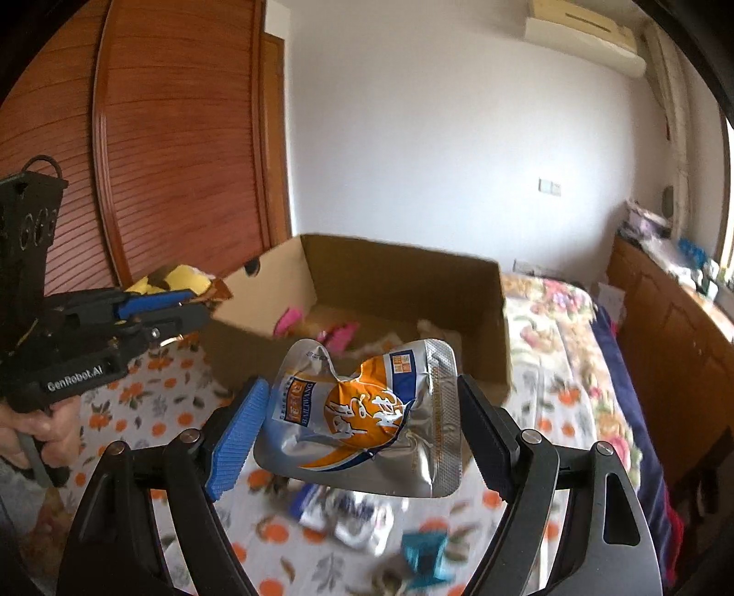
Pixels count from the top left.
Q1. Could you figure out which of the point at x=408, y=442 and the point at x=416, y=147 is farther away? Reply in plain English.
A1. Of the two, the point at x=408, y=442 and the point at x=416, y=147, the farther is the point at x=416, y=147.

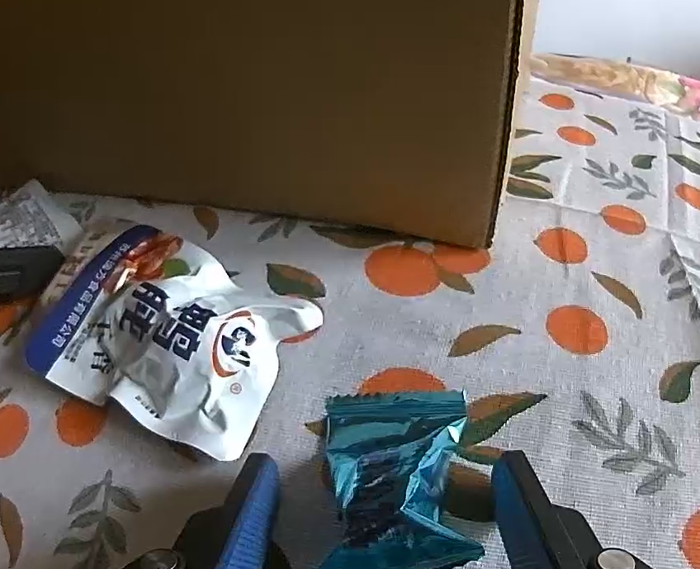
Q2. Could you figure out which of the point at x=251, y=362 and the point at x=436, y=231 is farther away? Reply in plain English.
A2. Of the two, the point at x=251, y=362 and the point at x=436, y=231, the farther is the point at x=436, y=231.

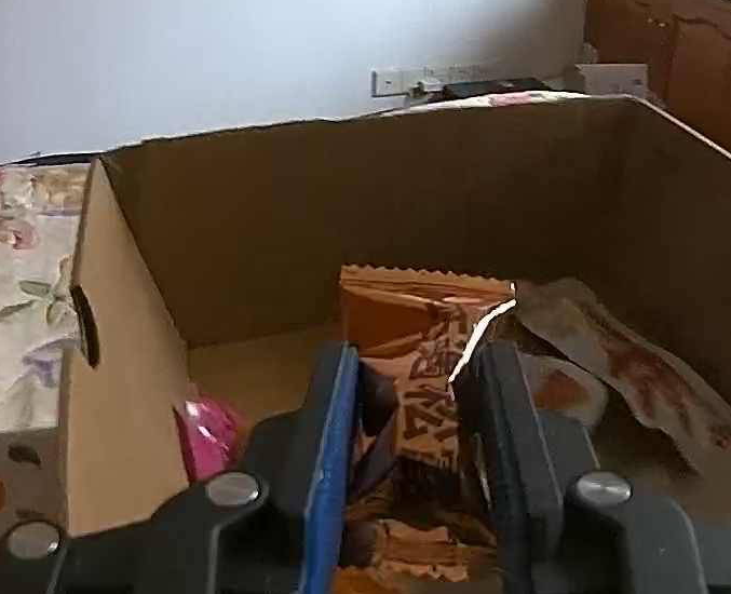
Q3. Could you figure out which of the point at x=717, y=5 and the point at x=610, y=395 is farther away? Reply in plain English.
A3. Of the two, the point at x=717, y=5 and the point at x=610, y=395, the farther is the point at x=717, y=5.

